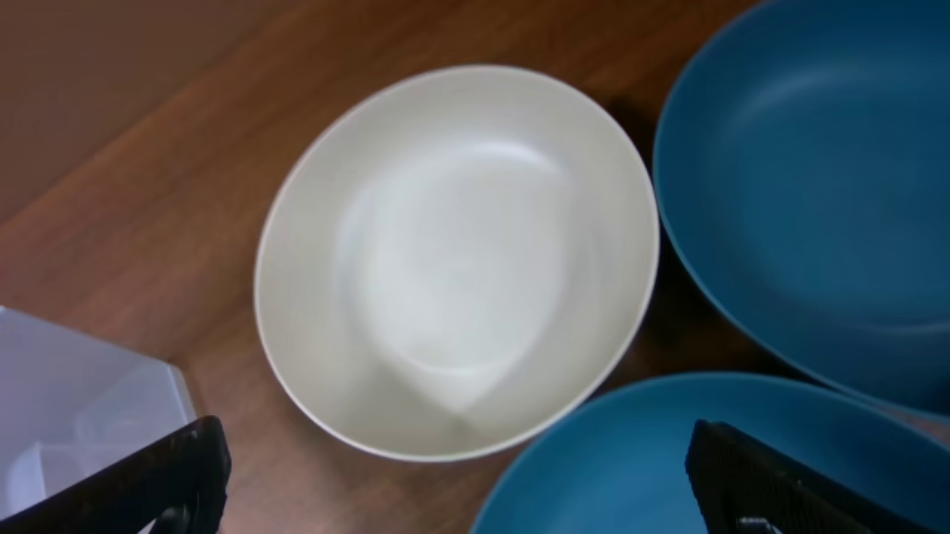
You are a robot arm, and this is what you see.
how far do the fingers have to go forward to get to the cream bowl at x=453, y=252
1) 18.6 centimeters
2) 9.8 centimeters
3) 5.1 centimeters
1) 18.6 centimeters
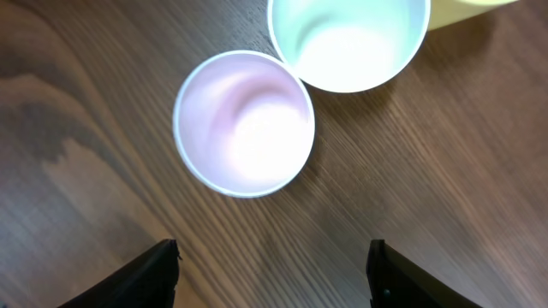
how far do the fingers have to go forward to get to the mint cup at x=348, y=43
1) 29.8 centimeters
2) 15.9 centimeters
2) 15.9 centimeters
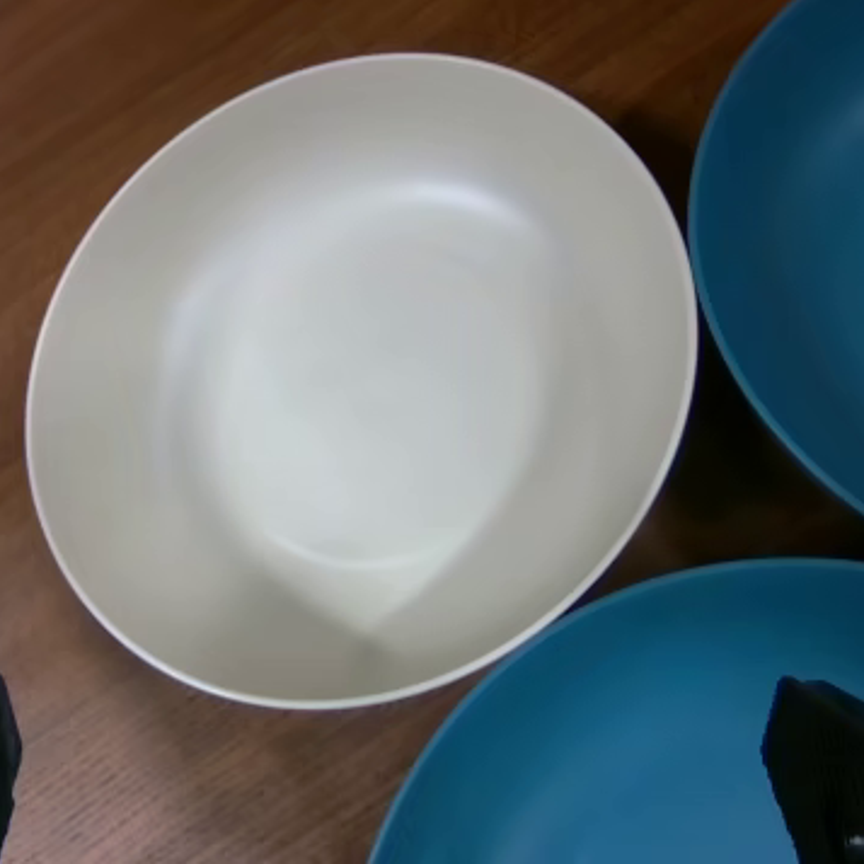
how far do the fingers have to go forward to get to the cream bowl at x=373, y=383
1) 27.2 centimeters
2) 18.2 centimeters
2) 18.2 centimeters
